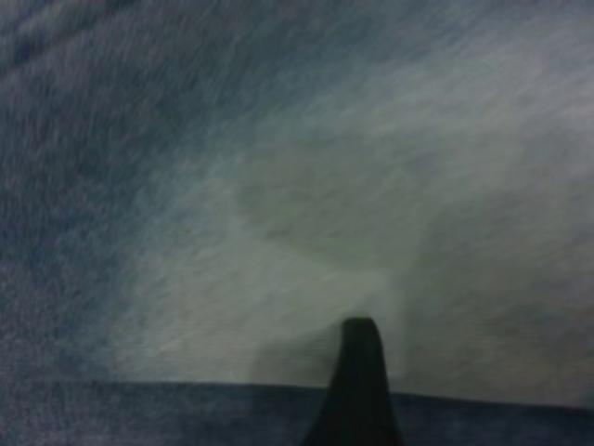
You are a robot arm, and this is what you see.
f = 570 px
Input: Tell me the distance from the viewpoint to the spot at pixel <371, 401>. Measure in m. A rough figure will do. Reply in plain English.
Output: Relative to the camera, the spot at pixel <371, 401> sits at a depth of 0.09 metres.
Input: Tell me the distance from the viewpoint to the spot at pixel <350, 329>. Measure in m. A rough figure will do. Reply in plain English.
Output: Relative to the camera, the spot at pixel <350, 329> sits at a depth of 0.12 metres.
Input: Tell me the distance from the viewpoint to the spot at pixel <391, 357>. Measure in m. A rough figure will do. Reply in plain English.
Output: Relative to the camera, the spot at pixel <391, 357> sits at a depth of 0.13 metres.
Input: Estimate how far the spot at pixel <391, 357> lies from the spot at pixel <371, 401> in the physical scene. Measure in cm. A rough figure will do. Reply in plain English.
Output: A straight line from the spot at pixel <371, 401> to the spot at pixel <391, 357> would be 3 centimetres long.
